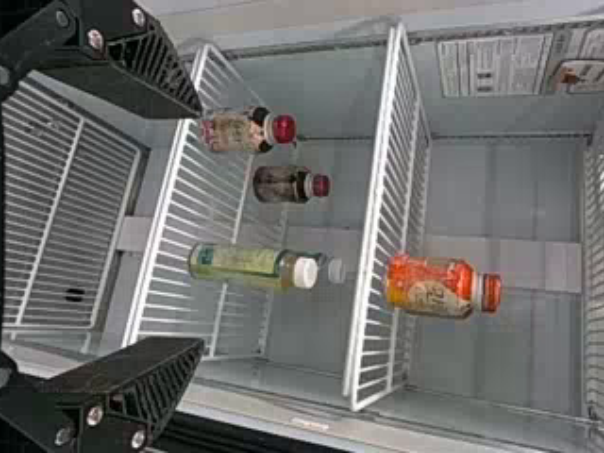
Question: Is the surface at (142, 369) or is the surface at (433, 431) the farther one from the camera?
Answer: The surface at (433, 431).

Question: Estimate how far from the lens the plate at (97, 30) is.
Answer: No plate in view, so I can't say.

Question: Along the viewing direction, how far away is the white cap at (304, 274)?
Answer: 0.55m.

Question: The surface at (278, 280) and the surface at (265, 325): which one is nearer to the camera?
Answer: The surface at (278, 280).

